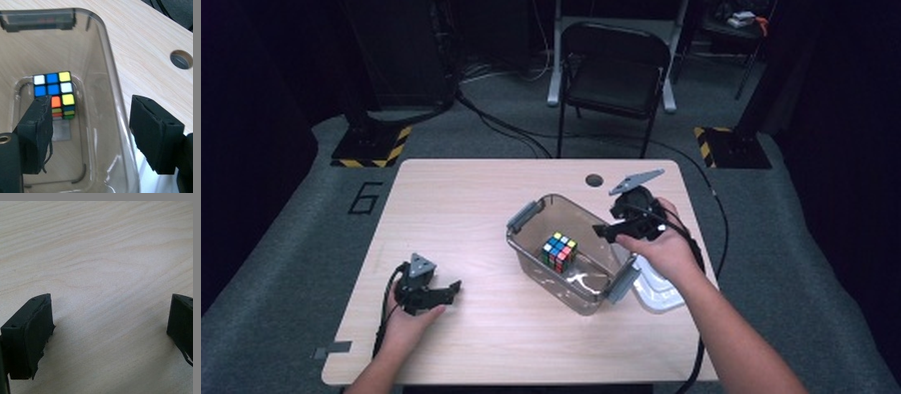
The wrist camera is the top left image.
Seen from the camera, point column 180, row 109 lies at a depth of 331 mm.
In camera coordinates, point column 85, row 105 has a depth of 305 mm.
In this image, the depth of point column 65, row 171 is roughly 256 mm.
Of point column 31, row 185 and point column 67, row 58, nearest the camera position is point column 31, row 185.
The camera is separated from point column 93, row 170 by 265 mm.
